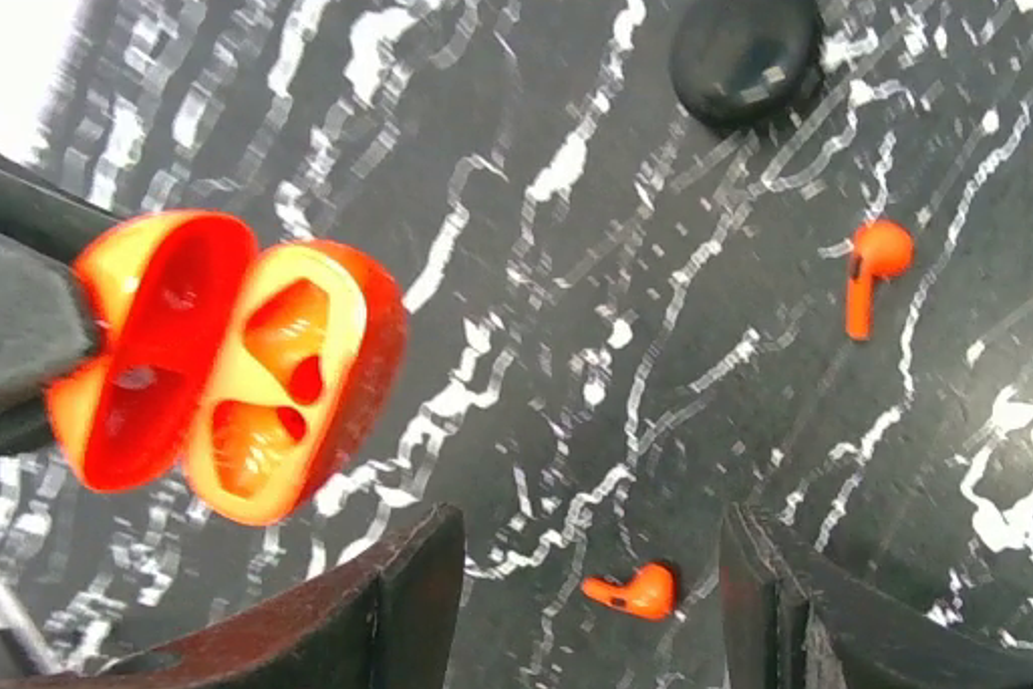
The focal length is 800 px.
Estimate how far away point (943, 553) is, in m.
0.217
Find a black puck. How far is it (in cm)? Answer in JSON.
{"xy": [746, 47], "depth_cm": 23.8}
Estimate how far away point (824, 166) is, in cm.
24.3
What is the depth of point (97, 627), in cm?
40.2
